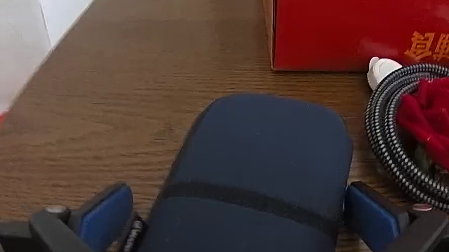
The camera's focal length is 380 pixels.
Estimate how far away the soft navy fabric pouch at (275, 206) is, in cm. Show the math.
True span ≈ 6.5 cm
Opposite edges: (161, 189), (341, 217)
Span in pixels = sqrt((341 - 161)^2 + (217 - 189)^2) = 182 px
Depth = focal length * true span / span in pixels = 380 * 6.5 / 182 = 13.6 cm
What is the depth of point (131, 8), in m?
0.325
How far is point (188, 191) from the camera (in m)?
0.128
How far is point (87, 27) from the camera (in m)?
0.298
